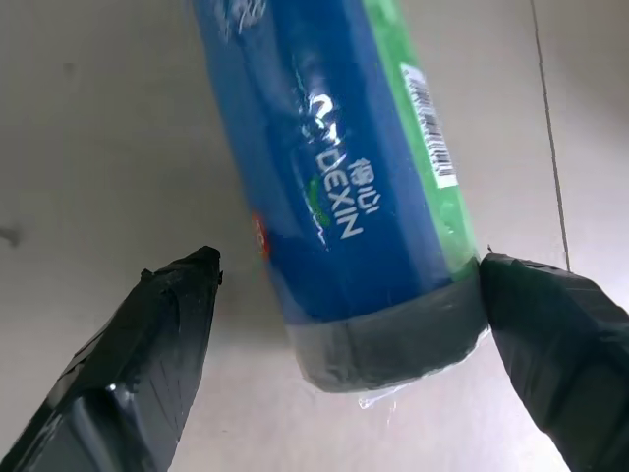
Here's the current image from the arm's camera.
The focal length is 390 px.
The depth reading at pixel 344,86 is 3.2 inches.
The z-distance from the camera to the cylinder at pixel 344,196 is 3.1 inches.
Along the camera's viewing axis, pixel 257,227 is 3.7 inches out.
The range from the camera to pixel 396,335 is 3.2 inches.
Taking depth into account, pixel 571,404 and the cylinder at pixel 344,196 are 2.1 inches apart.
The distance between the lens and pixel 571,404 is 2.6 inches.
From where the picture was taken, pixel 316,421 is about 4.7 inches away.
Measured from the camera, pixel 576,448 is 2.6 inches away.
